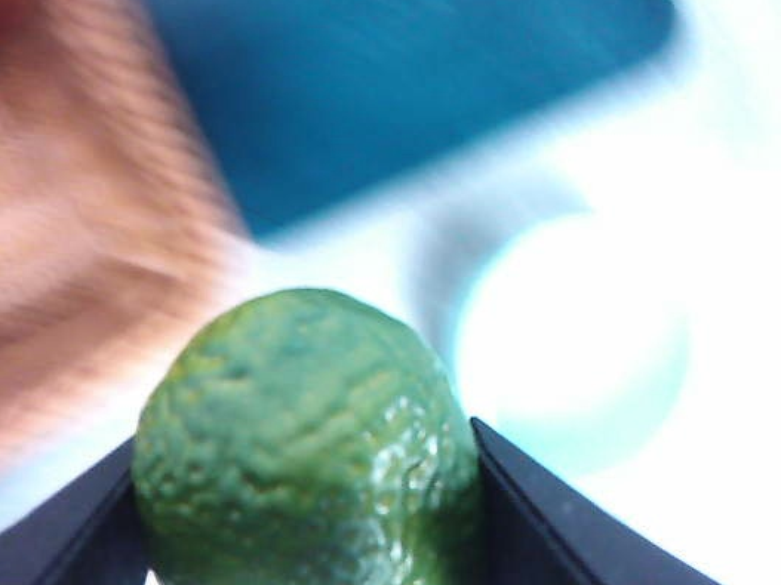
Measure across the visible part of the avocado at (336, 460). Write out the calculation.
True size ≈ 4.9 cm
Opposite edges: (134, 460), (477, 460)
Apparent size = 477 - 134 = 343 px
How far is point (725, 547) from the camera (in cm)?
39.2
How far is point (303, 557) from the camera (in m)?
0.08
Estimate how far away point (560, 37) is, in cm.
34.3
